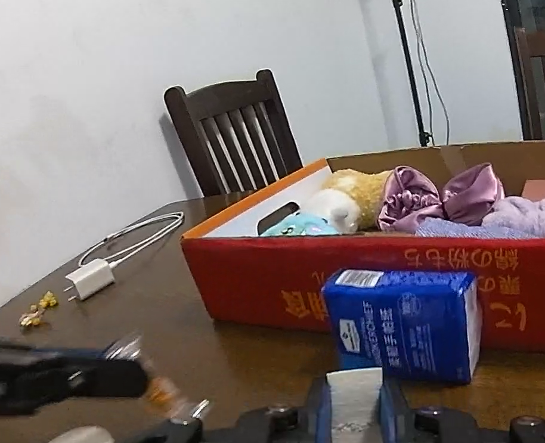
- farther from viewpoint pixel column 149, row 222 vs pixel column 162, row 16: pixel column 162, row 16
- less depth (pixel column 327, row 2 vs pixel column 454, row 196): pixel column 454, row 196
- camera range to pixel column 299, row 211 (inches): 16
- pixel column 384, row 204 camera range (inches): 15
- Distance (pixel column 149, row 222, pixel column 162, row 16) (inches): 19
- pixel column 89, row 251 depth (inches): 29
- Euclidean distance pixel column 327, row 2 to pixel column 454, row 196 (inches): 58
